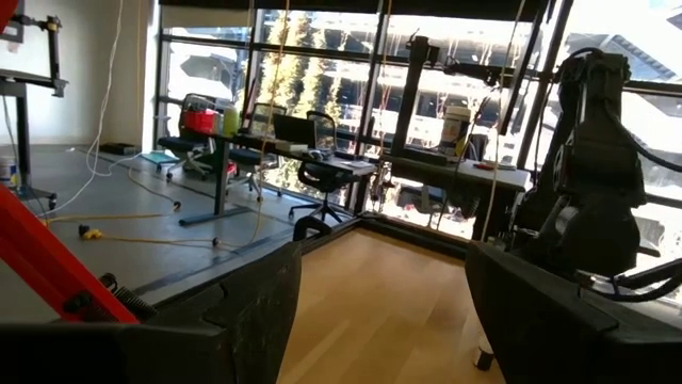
**Question:** Tell me if the spot at pixel (450, 150) is farther away than the spot at pixel (95, 124).
**Answer:** No.

**Question:** How far would I have to move to get from the spot at pixel (249, 77) to the spot at pixel (534, 306) in a straight line? Give it in meters. Reply in plain English.
**Answer:** As the crow flies, the spot at pixel (249, 77) to the spot at pixel (534, 306) is 3.6 metres.

**Question:** Estimate the camera's range to the spot at pixel (197, 229). Give it in meters. Reply in plain English.
**Answer:** The photo places the spot at pixel (197, 229) at a depth of 2.6 metres.

**Question:** Estimate the real-world distance between the spot at pixel (266, 22) and the spot at pixel (197, 229). Give it in meters. Reply in plain English.
**Answer:** As the crow flies, the spot at pixel (266, 22) to the spot at pixel (197, 229) is 2.0 metres.

